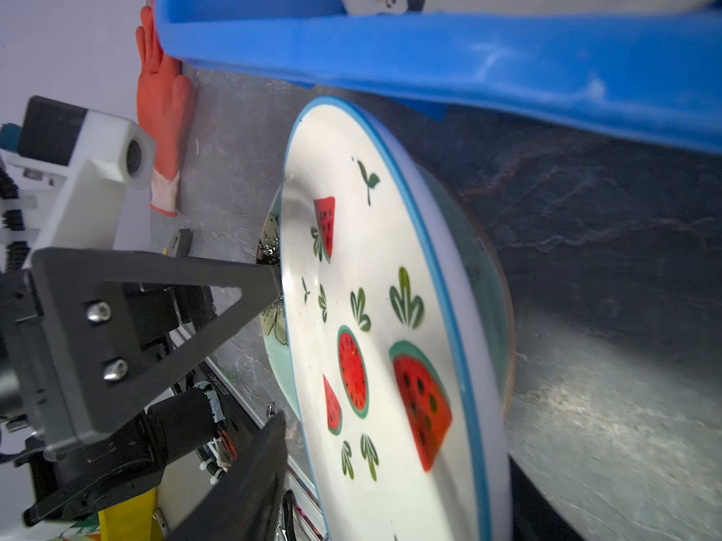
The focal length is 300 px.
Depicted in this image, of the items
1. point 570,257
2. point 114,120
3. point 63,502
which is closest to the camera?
point 570,257

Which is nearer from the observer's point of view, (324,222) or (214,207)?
(324,222)

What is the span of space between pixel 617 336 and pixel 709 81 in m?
0.116

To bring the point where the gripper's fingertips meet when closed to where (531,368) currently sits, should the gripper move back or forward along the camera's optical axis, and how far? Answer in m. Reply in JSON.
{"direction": "forward", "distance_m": 0.047}

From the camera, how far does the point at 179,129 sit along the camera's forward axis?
344 mm

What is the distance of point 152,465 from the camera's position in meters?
0.303

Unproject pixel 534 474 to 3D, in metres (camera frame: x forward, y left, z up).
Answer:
(0.149, -0.085, -0.094)

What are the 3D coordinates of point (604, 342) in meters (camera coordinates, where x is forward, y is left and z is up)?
(0.123, -0.101, -0.028)

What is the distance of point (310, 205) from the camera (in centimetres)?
15.4

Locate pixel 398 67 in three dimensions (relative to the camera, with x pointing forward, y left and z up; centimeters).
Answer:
(6.0, -0.8, 3.8)

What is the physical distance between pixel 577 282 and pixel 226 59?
0.158 m

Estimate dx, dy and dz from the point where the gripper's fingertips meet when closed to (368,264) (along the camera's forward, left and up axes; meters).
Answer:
(0.014, 0.000, 0.049)

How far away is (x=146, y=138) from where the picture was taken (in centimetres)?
18.0

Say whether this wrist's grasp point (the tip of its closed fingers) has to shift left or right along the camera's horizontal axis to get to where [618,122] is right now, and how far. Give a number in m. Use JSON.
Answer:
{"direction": "right", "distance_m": 0.033}

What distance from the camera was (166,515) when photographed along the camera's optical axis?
24.30 inches

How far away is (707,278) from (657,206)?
0.092 feet

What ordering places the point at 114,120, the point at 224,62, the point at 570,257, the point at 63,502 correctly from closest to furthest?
the point at 224,62 → the point at 570,257 → the point at 114,120 → the point at 63,502

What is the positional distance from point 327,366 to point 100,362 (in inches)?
3.75

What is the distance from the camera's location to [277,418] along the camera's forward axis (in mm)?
95

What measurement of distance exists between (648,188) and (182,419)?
414mm

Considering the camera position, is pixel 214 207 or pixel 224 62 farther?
pixel 214 207

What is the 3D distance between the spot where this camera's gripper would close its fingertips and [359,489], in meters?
0.071

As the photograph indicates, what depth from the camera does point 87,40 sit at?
41.0 cm

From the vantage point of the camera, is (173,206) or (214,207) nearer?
(214,207)

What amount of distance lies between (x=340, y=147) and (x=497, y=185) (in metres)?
0.081

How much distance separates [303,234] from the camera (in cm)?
16.8

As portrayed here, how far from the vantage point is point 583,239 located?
12.2 centimetres
